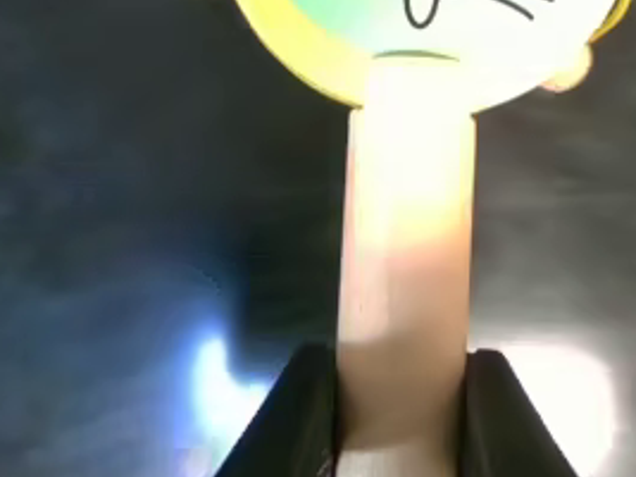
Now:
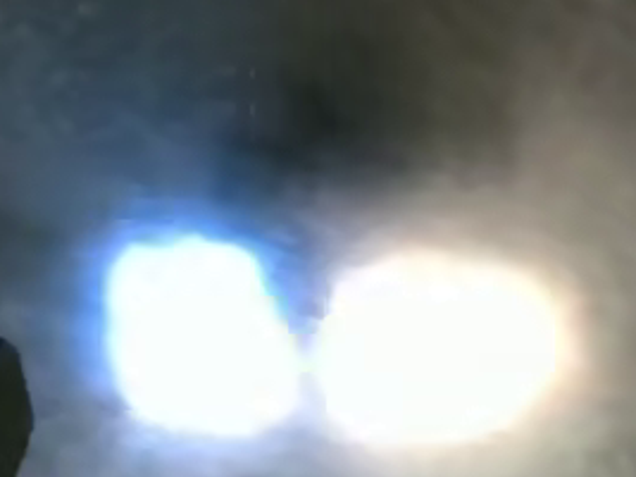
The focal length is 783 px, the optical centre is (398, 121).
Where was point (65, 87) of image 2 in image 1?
hidden
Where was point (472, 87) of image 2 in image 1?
out of view
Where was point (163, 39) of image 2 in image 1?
hidden
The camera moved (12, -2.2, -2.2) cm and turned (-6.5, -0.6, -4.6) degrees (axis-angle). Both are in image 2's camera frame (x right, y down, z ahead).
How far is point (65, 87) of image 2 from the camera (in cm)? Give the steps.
Match in image 1: hidden, so can't triangulate
Depth by eye ≈ 22.6 cm
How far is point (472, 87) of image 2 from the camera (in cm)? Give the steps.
Match in image 1: out of view, so can't triangulate
Depth by eye ≈ 23.6 cm
